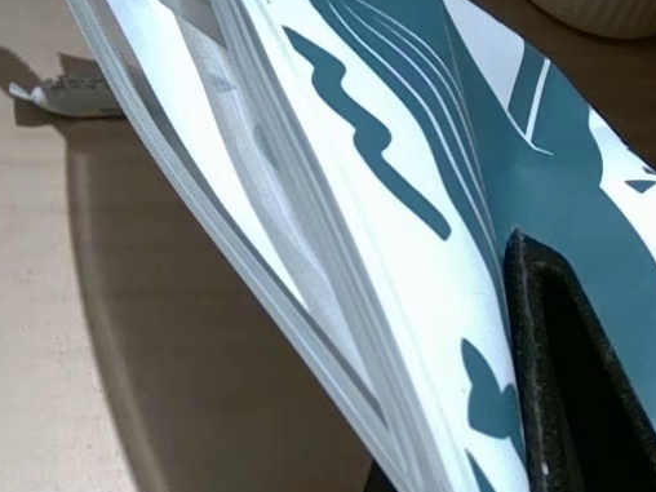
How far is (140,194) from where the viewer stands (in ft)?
0.89

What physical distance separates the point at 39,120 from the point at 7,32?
1.67 inches

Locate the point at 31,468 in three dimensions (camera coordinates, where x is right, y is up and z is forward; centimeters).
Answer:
(-7.4, -5.6, 21.8)

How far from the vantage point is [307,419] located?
234mm

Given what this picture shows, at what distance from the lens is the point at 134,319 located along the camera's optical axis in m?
0.24

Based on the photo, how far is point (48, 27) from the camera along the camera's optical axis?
30.9 centimetres

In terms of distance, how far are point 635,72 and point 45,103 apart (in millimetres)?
232

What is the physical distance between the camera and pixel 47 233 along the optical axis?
0.851 feet

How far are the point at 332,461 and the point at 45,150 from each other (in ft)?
0.45

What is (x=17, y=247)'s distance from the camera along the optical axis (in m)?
0.26

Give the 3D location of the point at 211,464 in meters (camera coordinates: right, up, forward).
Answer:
(-0.030, -0.058, 0.223)

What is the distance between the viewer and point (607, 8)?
0.34 meters

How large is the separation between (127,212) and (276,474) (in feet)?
0.32

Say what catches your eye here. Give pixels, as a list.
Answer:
- bag (371,116)

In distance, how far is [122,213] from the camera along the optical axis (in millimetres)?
266
